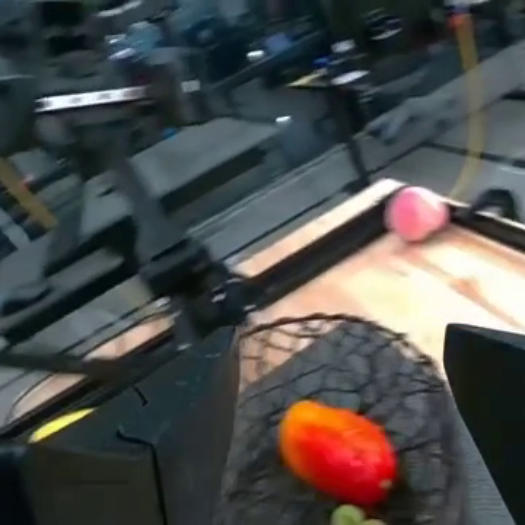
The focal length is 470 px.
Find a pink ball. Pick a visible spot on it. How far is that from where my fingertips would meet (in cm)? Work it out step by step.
Where the fingertips would meet: at (347, 341), depth ≈ 10.9 cm
Pink ball: at (416, 210), depth ≈ 66.1 cm
Forward = object depth − fingertip depth = 66.1 − 10.9 = 55.2 cm
Right of the fingertips ≈ 15.1 cm
Down from the fingertips ≈ -8.9 cm
Distance = √(forward² + right² + down²) = √(55.2² + 15.1² + (-8.9)²) = 57.9 cm
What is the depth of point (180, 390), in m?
0.071
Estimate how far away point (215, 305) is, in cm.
68.0
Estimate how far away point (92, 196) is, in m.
1.189
